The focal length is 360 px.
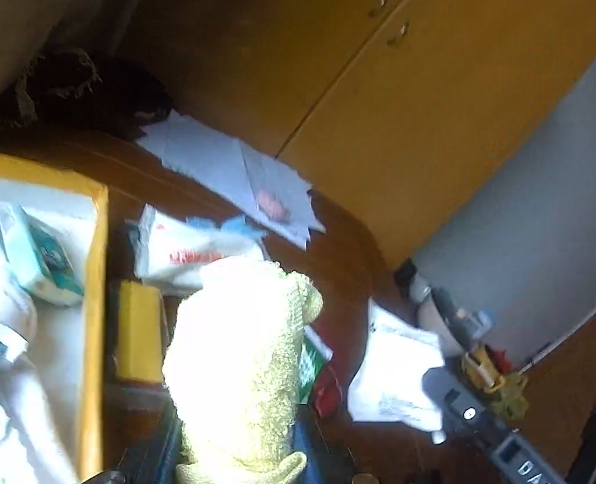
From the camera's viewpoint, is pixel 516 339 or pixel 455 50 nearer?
pixel 455 50

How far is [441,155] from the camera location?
777 mm

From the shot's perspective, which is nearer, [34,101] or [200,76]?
[34,101]

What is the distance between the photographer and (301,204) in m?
0.667

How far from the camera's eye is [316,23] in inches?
23.44

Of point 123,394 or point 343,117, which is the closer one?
point 123,394

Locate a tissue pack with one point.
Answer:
(40, 258)

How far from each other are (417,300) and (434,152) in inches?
31.02

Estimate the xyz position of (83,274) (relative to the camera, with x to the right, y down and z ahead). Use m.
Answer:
(-0.158, 0.018, 0.232)

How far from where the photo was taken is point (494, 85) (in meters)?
0.674

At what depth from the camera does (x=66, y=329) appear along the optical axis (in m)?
0.200

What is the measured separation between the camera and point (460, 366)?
135.8 centimetres

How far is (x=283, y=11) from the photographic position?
57.7 centimetres

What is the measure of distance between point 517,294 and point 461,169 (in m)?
1.512

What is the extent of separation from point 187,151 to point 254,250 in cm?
30.2

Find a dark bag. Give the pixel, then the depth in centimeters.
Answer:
(84, 92), 41.0 centimeters

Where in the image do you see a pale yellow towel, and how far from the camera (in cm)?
(241, 383), 10.1 cm

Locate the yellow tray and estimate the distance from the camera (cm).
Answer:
(95, 325), 17.2 cm

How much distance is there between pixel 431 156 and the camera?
2.551 feet

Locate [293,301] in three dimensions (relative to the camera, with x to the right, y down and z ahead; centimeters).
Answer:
(-0.1, 1.9, 11.4)

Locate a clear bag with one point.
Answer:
(139, 336)

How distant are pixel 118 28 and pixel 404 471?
0.818m
